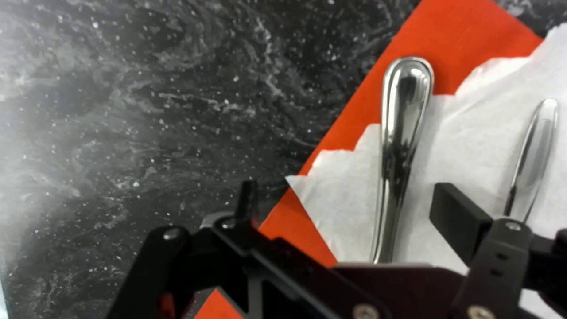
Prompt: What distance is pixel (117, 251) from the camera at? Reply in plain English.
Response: Measured from the camera, pixel (117, 251) is 19.2cm away.

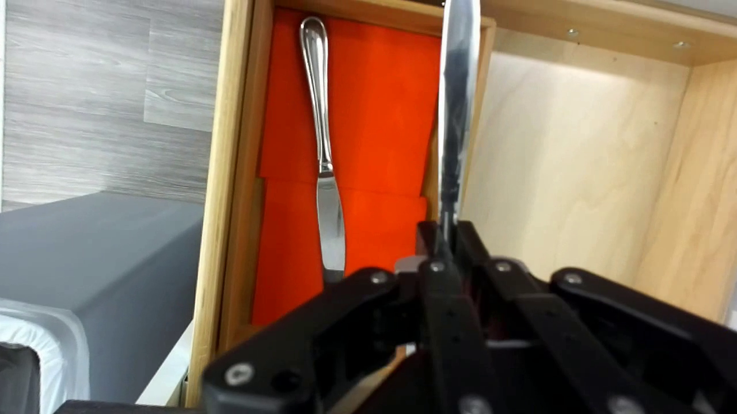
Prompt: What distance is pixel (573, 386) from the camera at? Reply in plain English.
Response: Measured from the camera, pixel (573, 386) is 7.6cm away.

